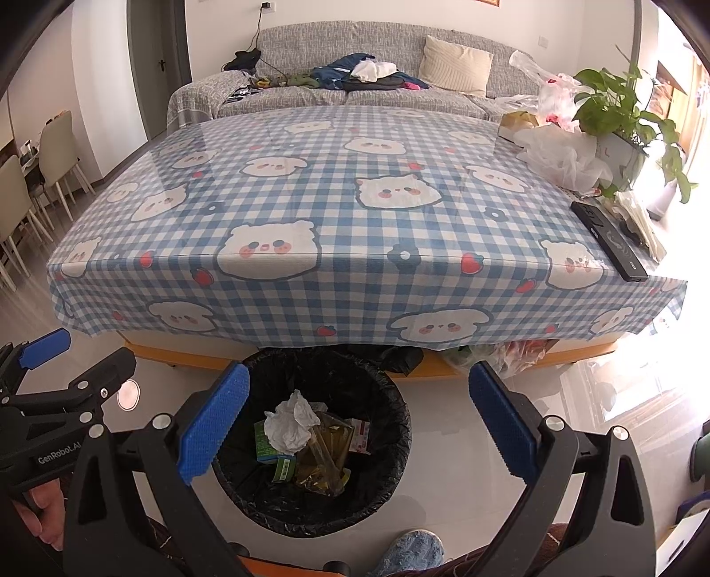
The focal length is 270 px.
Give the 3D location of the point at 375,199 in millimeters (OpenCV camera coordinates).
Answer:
(16, -101, 299)

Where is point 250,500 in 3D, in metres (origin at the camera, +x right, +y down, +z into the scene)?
(-0.145, 0.276, 0.255)

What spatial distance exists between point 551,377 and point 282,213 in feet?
2.633

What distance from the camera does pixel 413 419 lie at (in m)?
0.573

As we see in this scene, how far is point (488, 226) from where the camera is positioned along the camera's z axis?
0.277 metres

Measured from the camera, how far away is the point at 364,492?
12.41 inches

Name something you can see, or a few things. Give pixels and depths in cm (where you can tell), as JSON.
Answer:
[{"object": "crumpled white paper", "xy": [291, 421], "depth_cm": 40.0}, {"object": "black remote", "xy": [609, 239]}, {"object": "blue checked cloth", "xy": [355, 212], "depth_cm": 28.1}, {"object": "green small box", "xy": [283, 468], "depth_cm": 37.7}, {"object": "black bag", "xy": [391, 480], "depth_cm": 28.0}, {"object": "yellowish clear wrapper", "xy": [326, 461]}]

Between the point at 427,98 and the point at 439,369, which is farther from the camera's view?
the point at 427,98

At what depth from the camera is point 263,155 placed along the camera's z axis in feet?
1.278

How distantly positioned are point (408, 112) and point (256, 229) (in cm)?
55.7

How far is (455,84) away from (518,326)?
5.196ft

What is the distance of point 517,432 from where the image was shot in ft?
0.217

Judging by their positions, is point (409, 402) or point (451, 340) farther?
point (409, 402)

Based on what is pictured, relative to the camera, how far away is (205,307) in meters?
0.291

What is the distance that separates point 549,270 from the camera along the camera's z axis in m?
0.245

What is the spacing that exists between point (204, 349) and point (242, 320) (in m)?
0.235

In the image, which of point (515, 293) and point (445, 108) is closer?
point (515, 293)

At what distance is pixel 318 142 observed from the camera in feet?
1.386
